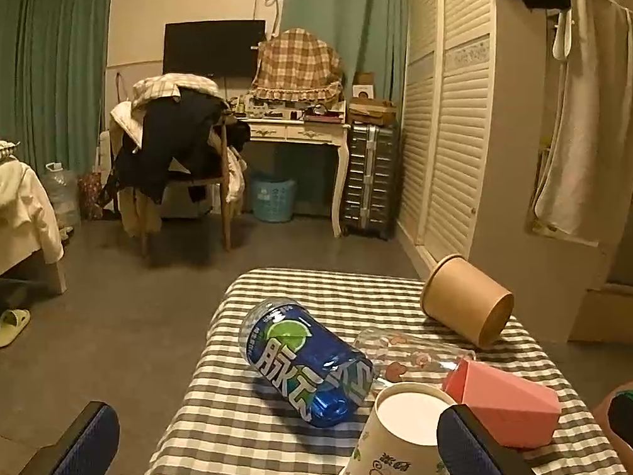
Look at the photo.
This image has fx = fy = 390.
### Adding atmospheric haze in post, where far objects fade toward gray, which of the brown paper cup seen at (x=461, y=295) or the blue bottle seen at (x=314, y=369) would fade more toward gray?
the brown paper cup

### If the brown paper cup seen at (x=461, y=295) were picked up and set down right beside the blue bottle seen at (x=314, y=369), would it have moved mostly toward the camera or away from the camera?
toward the camera

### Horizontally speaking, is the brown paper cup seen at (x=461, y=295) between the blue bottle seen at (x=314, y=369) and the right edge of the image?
yes

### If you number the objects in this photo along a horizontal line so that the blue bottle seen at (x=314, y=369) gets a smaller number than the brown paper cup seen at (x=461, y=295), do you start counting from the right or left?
left

